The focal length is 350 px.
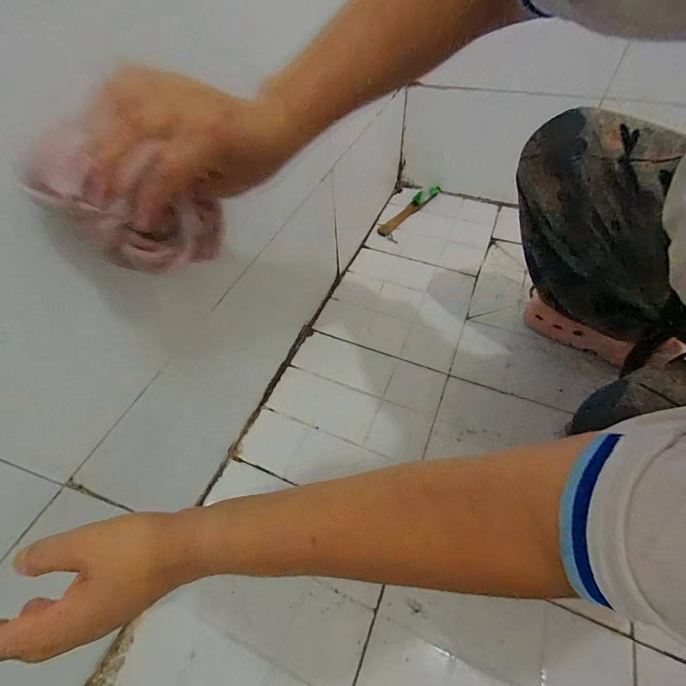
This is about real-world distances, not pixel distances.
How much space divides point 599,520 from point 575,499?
0.048 feet

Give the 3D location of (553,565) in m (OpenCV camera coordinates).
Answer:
(0.117, 0.124, 0.192)

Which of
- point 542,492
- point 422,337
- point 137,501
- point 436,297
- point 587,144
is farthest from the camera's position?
point 436,297

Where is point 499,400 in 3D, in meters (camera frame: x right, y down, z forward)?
(0.283, 0.106, 0.632)

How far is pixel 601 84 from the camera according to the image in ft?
2.576

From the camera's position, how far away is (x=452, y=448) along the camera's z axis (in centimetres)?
57.4

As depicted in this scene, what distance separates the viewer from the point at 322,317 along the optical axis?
75.7 cm

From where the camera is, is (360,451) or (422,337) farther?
(422,337)

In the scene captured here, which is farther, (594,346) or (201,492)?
(594,346)

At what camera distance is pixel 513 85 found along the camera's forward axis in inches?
32.50

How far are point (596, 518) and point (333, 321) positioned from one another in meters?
0.613

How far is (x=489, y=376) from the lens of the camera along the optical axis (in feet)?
2.190

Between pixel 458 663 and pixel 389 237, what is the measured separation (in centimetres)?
83.7

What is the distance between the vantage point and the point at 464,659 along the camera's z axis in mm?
419

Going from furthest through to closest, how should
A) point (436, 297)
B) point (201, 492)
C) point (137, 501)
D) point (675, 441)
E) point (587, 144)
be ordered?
1. point (436, 297)
2. point (201, 492)
3. point (137, 501)
4. point (587, 144)
5. point (675, 441)

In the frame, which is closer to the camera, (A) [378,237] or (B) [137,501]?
(B) [137,501]

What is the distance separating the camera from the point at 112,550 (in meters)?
0.188

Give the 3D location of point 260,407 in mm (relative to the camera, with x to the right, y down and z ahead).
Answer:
(-152, 120, 631)

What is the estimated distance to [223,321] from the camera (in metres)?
0.593

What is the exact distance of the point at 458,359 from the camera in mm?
693

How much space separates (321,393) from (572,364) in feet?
1.610

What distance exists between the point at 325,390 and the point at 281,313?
0.173 metres

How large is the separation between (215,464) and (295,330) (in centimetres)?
29.1
